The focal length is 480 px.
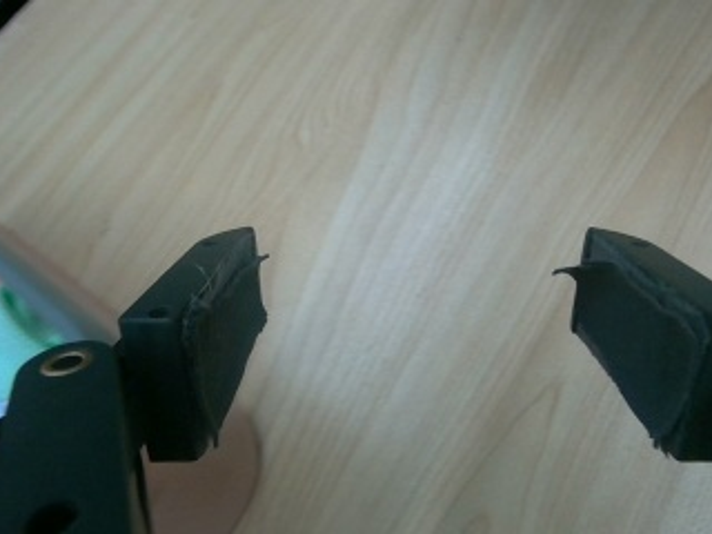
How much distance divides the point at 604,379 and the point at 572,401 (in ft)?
0.042

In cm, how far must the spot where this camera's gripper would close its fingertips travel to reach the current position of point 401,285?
8.2

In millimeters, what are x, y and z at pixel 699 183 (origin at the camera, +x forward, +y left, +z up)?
(169, -126, 31)

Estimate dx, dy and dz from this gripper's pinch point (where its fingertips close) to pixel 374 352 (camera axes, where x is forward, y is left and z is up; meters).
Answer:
(0.074, 0.009, -0.031)

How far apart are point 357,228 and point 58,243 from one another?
0.570 feet

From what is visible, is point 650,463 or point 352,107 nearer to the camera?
point 650,463

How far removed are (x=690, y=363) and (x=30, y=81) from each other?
0.427m

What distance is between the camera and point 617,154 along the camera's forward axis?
0.184 meters

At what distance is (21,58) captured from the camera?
1.220 ft

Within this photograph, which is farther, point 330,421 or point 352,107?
point 352,107

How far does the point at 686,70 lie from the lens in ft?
0.621

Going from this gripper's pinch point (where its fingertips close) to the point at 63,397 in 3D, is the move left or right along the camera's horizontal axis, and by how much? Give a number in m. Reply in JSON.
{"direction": "left", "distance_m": 0.055}

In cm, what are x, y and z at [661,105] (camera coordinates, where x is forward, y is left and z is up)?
(18.7, -12.3, 6.5)

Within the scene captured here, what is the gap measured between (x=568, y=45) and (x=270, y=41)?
0.166 m

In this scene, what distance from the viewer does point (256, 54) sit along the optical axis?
283 millimetres

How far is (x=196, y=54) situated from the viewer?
302 mm

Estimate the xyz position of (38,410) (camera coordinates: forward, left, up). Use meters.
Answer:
(0.064, 0.040, -0.018)

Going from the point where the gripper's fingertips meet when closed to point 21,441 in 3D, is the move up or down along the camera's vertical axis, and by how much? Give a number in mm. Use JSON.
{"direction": "down", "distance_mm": 19}

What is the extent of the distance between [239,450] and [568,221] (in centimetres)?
15.0

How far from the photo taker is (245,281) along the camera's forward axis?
0.332ft

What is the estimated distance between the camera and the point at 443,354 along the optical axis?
176 mm

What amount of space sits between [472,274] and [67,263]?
21.2 centimetres

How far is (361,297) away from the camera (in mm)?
196

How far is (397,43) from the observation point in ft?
0.819

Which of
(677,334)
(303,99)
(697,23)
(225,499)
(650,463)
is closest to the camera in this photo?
(677,334)

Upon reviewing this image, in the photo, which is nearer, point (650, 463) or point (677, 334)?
point (677, 334)

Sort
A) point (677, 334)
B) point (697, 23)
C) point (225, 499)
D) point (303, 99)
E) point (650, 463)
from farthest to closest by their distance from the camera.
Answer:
point (303, 99)
point (697, 23)
point (225, 499)
point (650, 463)
point (677, 334)
